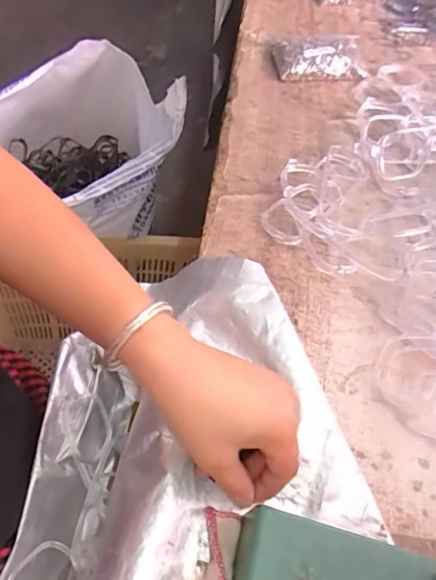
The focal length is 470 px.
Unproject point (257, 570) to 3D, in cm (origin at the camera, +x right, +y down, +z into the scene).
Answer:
(2.4, 17.6, 27.3)

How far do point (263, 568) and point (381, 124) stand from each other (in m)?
0.51

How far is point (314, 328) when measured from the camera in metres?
0.45

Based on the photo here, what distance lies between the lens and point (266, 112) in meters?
0.63

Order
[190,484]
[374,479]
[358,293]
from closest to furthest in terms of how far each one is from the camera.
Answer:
[190,484], [374,479], [358,293]

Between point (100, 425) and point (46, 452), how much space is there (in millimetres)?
70

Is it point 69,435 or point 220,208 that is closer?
point 69,435

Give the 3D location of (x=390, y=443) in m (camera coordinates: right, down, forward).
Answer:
(0.138, 0.131, 0.389)

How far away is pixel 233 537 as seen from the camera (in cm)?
31.5

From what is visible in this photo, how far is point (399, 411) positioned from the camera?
0.41m

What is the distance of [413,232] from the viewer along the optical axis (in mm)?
504

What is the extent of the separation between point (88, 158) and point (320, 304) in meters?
0.86

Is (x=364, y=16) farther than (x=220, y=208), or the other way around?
(x=364, y=16)

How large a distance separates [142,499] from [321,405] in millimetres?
156

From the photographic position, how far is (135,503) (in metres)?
0.32

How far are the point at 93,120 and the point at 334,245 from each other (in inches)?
30.08

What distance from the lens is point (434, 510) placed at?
0.36 meters

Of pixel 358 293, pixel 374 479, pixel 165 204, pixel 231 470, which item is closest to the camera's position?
pixel 231 470

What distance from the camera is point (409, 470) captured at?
377 mm

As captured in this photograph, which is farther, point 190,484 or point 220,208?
point 220,208

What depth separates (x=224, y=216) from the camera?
523 mm

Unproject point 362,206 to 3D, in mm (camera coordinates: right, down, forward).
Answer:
(153, -82, 562)

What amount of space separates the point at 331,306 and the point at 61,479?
0.968 feet
